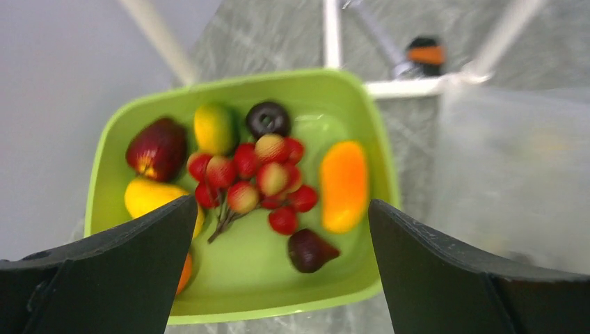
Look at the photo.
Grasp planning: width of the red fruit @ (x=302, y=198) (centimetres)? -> 3.3 centimetres
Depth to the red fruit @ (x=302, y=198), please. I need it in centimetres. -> 37.5 centimetres
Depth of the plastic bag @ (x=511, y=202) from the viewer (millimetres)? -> 378 millimetres
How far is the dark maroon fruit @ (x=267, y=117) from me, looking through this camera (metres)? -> 0.389 metres
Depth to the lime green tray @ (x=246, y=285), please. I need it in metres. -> 0.379 metres
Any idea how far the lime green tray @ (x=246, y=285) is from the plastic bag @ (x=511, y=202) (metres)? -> 0.352 metres
